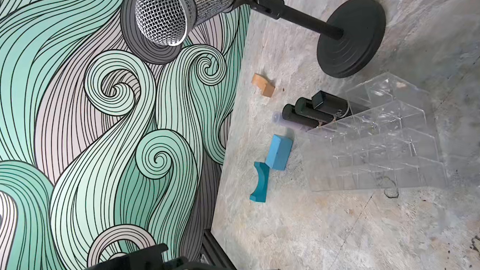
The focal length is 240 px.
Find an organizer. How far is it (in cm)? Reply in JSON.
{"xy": [374, 149], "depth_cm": 29.6}
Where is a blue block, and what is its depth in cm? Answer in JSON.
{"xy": [281, 145], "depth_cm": 44.0}
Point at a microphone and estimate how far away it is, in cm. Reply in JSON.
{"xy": [173, 7], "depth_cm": 21.5}
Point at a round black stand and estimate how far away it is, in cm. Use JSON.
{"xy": [343, 55], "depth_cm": 35.0}
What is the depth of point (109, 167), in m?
0.611
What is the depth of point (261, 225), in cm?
49.9
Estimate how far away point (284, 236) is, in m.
0.427
